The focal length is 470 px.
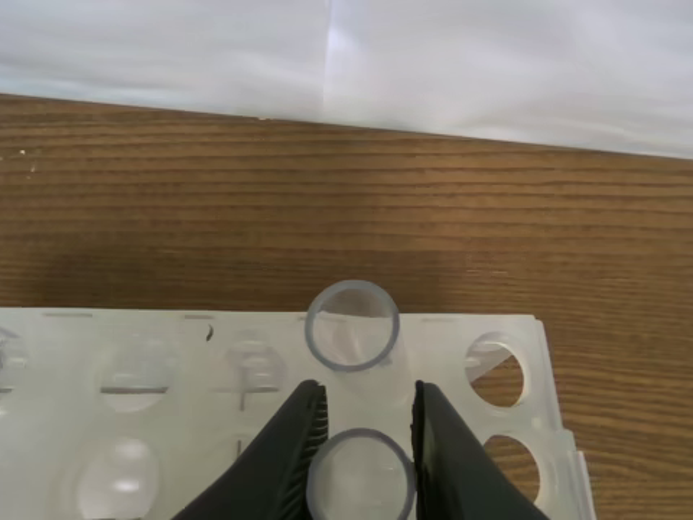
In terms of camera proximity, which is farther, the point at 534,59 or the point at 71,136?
the point at 71,136

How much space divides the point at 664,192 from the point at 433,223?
14.5cm

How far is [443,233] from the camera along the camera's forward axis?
24.2cm

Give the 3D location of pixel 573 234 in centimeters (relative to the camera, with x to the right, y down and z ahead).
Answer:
(12.2, -1.4, 24.8)

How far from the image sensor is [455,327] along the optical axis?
0.403 feet

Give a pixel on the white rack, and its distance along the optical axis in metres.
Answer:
(80, 432), 0.105 metres

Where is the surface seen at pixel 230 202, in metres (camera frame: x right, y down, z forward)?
(-0.057, -0.028, 0.236)

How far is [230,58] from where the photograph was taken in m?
0.229

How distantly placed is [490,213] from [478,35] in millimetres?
87

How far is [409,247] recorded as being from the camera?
0.235 meters

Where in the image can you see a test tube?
[361,477]

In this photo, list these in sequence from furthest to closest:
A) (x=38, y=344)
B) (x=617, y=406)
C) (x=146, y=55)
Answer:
(x=146, y=55) → (x=617, y=406) → (x=38, y=344)

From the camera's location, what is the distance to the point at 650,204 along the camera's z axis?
263mm

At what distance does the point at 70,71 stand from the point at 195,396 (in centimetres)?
21.0

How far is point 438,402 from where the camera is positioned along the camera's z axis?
0.286ft

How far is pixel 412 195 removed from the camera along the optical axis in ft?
0.819

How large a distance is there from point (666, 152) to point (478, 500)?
291 millimetres

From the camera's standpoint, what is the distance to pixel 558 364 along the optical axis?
216mm

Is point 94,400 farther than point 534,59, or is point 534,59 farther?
point 534,59
